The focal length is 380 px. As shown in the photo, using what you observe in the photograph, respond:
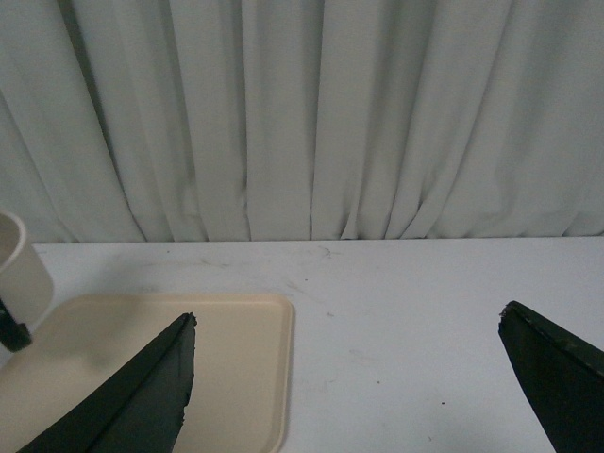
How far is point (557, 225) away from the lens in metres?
0.60

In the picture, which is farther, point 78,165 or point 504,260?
point 504,260

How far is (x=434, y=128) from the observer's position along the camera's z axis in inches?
19.15

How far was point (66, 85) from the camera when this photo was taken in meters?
0.47

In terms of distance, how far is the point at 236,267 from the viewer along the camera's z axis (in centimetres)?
56.7

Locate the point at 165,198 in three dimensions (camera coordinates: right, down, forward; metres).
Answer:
(-0.205, -0.048, 0.559)

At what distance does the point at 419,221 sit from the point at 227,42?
371 mm

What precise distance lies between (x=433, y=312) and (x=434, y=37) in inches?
12.90

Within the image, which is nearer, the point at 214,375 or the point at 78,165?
the point at 214,375

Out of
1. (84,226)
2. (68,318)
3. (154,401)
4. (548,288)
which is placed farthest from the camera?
(84,226)

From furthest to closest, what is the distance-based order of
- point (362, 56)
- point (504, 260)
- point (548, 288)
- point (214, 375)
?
point (504, 260)
point (548, 288)
point (362, 56)
point (214, 375)

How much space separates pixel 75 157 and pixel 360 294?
43.9cm

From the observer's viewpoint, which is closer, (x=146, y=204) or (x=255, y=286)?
(x=255, y=286)

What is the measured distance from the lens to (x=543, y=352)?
83 mm

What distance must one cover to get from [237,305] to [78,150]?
30.8 centimetres

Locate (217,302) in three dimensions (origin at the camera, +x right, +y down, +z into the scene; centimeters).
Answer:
(-11.2, 9.4, 49.5)

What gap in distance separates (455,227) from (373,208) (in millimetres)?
146

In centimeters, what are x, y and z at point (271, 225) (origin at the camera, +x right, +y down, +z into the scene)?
(-5.0, -1.0, 60.2)

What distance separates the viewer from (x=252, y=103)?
46.9cm

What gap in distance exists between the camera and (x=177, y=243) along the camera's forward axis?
63.3cm

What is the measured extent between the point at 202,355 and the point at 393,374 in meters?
0.21

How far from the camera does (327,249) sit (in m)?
0.60

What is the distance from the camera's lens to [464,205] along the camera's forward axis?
0.57 m
